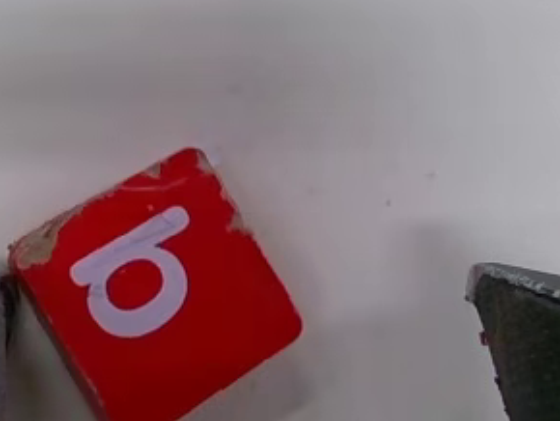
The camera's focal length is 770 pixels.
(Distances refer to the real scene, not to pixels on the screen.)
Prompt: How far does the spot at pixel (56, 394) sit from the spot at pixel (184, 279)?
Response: 0.024 metres.

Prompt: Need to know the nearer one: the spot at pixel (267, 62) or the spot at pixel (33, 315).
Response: The spot at pixel (33, 315).

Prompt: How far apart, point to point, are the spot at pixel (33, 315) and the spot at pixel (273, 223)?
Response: 0.040 metres.

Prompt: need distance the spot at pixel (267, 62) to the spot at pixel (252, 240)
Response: 0.038 metres.

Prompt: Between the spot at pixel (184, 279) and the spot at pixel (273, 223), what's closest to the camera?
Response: The spot at pixel (184, 279).

